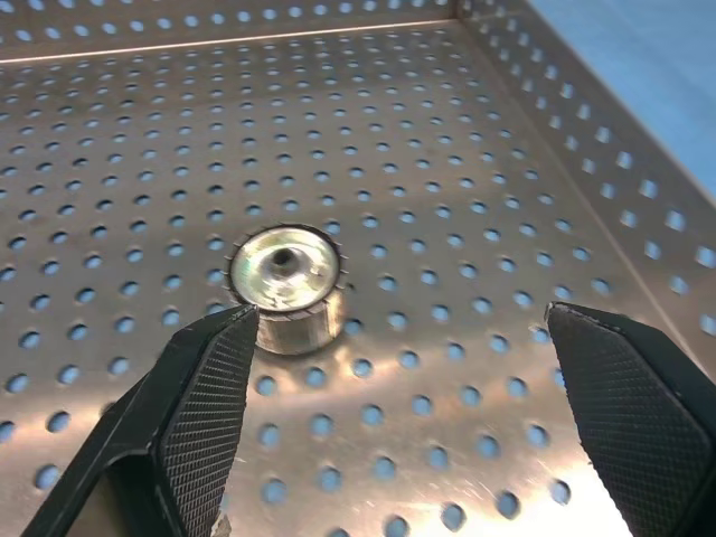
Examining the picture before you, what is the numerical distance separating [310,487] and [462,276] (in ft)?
0.337

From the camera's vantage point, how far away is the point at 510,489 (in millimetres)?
141

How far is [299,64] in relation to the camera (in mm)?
288

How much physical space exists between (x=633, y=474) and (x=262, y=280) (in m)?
0.115

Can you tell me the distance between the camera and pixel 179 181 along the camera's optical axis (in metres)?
0.223

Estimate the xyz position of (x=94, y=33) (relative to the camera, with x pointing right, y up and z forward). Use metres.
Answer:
(-0.165, 0.152, 0.282)

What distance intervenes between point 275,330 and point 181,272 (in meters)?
0.064

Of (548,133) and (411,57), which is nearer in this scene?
(548,133)

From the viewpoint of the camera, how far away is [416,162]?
234 millimetres

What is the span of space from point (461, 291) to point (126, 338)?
0.443 ft

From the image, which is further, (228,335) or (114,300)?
(114,300)

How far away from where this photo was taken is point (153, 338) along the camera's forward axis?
0.171 meters

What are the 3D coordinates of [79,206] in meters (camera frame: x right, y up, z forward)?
(-0.130, 0.030, 0.211)

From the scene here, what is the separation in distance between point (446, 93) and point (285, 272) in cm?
18.1

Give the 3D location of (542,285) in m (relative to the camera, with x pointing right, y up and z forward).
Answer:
(0.082, -0.007, 0.188)

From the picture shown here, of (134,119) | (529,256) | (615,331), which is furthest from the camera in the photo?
(134,119)

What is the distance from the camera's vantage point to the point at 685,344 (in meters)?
0.172

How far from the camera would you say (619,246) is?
198 mm

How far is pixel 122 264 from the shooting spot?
0.191 meters

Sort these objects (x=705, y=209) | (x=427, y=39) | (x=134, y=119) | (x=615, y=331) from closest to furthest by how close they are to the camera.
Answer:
(x=615, y=331) → (x=705, y=209) → (x=134, y=119) → (x=427, y=39)

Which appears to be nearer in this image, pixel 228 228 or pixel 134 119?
pixel 228 228

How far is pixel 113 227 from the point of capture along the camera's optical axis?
20.4cm

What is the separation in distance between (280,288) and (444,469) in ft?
0.265
